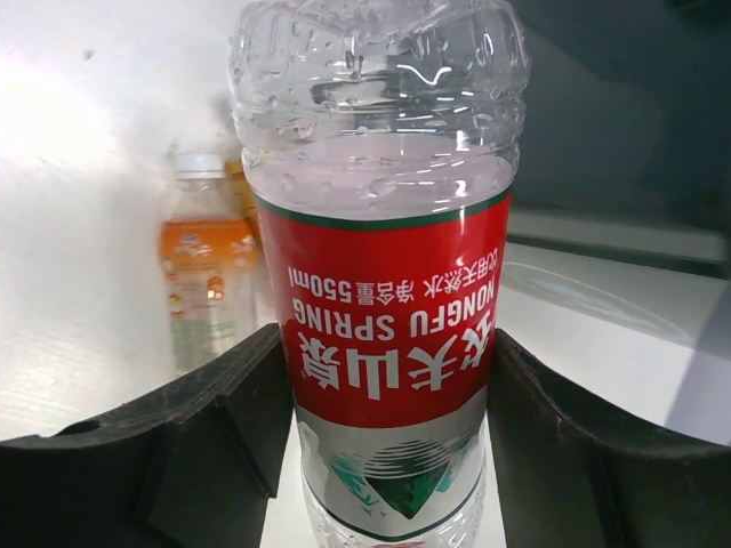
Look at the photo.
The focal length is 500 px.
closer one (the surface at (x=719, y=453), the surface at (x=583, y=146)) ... surface at (x=719, y=453)
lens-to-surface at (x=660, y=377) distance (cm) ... 76.0
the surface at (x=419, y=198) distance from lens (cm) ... 8.9
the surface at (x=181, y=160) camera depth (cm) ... 34.0
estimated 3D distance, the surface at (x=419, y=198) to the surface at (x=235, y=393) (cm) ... 5.0
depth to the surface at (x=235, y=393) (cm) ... 9.5
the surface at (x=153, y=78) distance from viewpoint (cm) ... 35.5
